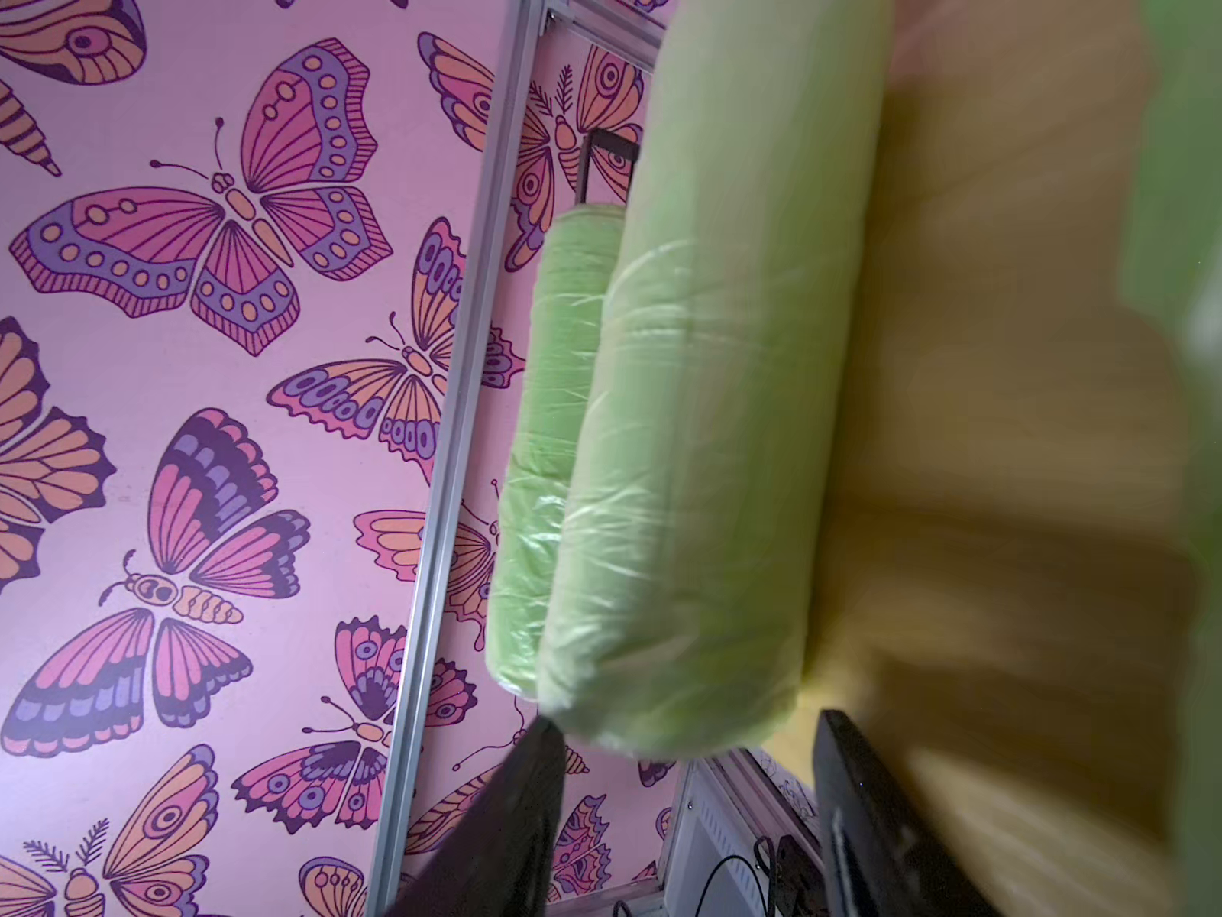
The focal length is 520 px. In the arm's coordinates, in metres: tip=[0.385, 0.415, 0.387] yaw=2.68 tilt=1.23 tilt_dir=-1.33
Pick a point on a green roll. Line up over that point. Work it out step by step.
Green roll: at (580, 253)
Where the gripper would land: (796, 734)
Gap right in the picture ≈ -0.038 m
Gap up in the picture ≈ 0.122 m
Picture right, in the arm's axes = (cos(yaw), sin(yaw)) = (cos(2.68), sin(2.68)) = (-0.895, 0.445)
Picture up, in the arm's axes = (-sin(yaw), cos(yaw)) = (-0.445, -0.895)
Move = gap right · picture right + gap up · picture up = -0.038 · (-0.895, 0.445) + 0.122 · (-0.445, -0.895) = (-0.020, -0.126) m
Goal = tip + move = (0.385, 0.415) + (-0.020, -0.126) = (0.365, 0.289) m
Length of the move = √((-0.020)² + (-0.126)²) = 0.128 m
Lined up before the move (within 0.02 m)? 0.128 ≥ 0.02, so no
